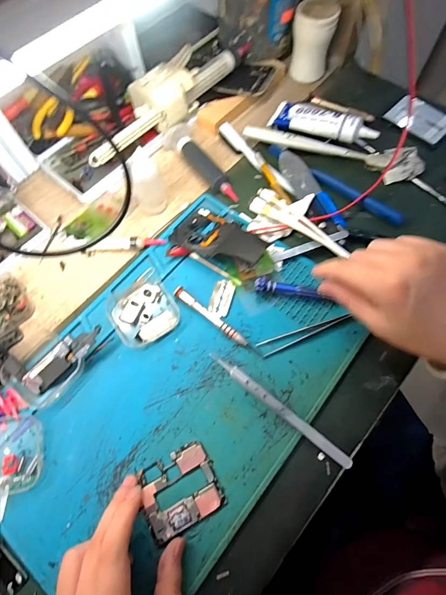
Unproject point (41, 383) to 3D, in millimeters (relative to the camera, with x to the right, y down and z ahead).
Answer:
(-173, 82, 327)

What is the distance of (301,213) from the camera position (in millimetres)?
393

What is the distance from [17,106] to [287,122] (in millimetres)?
373

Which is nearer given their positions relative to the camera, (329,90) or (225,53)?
(225,53)

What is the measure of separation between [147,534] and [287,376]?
180 millimetres

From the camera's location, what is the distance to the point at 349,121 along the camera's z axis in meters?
0.420

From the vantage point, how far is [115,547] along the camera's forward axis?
9.29 inches

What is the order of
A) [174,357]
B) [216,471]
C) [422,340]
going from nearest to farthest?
[422,340], [216,471], [174,357]

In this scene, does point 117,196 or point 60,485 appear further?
point 117,196

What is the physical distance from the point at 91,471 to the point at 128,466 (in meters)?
0.034

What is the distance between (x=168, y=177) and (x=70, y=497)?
369 mm

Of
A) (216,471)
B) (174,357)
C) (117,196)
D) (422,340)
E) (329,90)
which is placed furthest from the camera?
(329,90)

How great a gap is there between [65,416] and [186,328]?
0.141 meters

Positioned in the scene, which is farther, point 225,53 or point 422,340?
point 225,53

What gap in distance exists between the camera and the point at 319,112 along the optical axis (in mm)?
437

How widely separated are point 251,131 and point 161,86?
0.400 feet

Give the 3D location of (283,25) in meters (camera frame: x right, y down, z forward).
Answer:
(0.083, -0.372, 0.470)

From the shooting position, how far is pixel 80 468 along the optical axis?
0.309 m

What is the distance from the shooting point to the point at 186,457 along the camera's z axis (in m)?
0.307

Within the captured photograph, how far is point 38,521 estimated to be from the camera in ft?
0.959

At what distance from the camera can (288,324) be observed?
35.7cm

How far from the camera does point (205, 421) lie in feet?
1.049

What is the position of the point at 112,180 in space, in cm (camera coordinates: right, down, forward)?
(-14.2, -15.1, 44.4)
